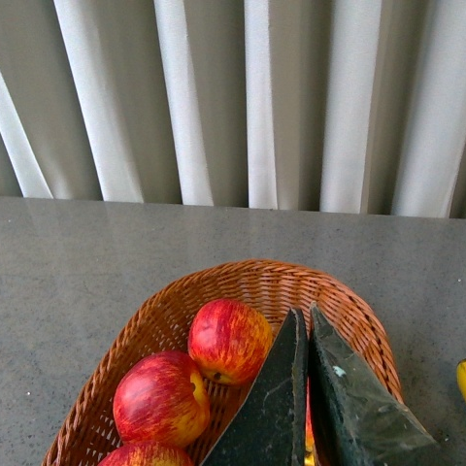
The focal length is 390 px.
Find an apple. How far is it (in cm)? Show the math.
Position in the image: (161, 402)
Edge pixels: (114, 399), (208, 399)
Apparent span = 208 - 114 = 94 px
Actual span ~ 6.8 cm
Depth = focal length * actual span / apparent span = 390 * 6.8 / 94 = 28.2 cm
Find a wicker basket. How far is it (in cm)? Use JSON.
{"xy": [273, 286], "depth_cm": 42.7}
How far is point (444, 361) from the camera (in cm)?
39.6
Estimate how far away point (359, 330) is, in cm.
35.1
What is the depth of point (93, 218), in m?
0.665
